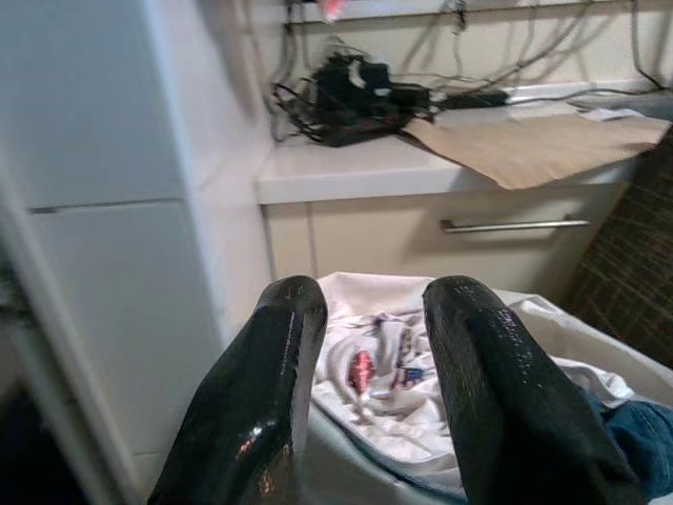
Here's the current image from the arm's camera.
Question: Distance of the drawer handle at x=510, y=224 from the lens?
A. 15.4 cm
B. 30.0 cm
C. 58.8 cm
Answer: C

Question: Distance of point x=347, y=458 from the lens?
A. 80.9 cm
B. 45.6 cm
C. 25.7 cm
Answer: C

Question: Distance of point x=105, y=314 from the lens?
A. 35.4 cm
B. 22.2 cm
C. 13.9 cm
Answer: A

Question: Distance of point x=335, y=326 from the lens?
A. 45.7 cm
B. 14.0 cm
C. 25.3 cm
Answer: A

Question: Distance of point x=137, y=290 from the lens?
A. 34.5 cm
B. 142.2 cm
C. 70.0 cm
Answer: A

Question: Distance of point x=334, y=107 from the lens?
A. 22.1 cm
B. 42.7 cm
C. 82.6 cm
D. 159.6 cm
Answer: C

